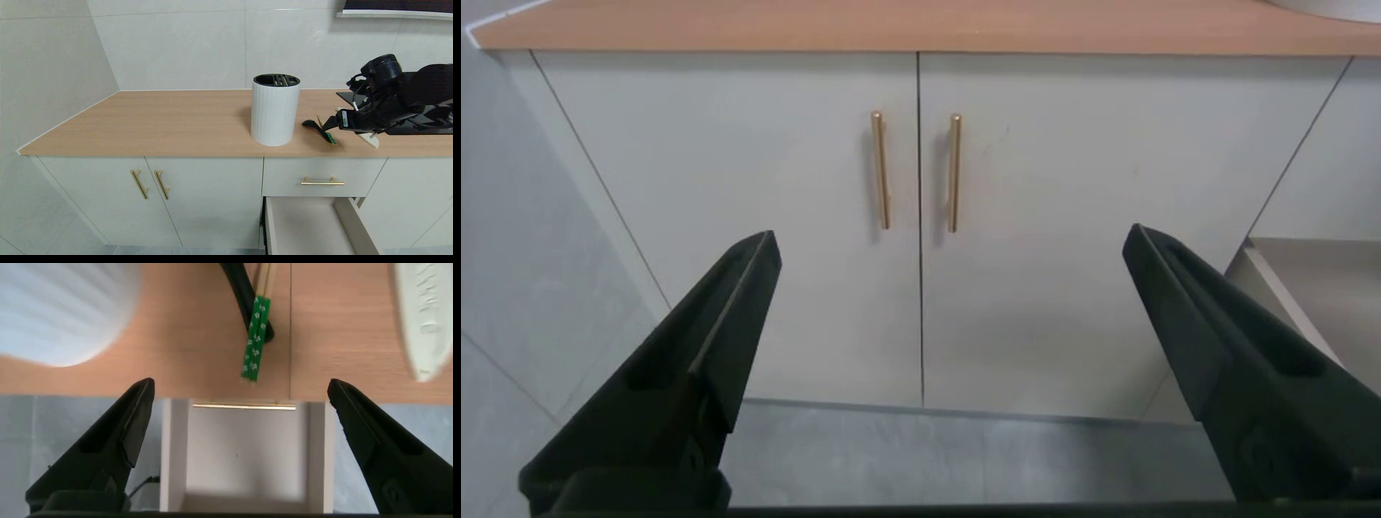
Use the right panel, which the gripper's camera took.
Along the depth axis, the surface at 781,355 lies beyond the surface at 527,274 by 25.5cm.
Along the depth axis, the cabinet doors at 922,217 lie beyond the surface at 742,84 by 9.6cm.
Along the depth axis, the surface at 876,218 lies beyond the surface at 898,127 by 8.3cm.
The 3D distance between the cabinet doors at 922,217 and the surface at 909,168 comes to 6.8cm.
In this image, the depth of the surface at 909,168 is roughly 50.5cm.
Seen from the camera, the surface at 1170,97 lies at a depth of 43.1cm.
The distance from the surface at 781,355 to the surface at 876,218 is 33.3cm.
